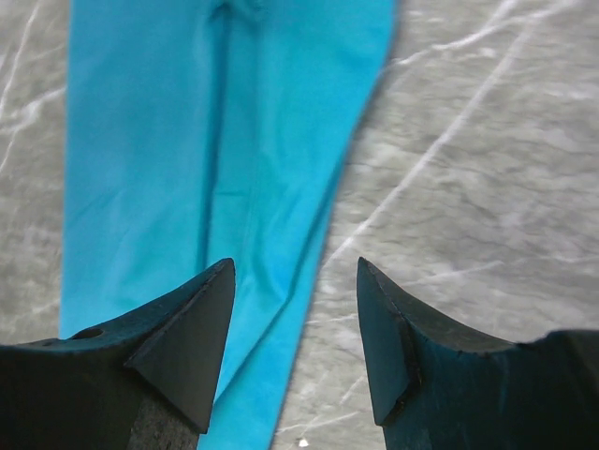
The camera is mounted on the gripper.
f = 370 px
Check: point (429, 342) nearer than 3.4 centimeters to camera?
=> No.
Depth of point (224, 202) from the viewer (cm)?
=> 26.9 centimeters.
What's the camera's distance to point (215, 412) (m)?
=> 0.294 meters.
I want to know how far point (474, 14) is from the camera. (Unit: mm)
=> 224 millimeters.
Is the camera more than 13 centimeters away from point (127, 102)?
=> Yes.
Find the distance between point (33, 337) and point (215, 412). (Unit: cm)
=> 18.3 centimeters.
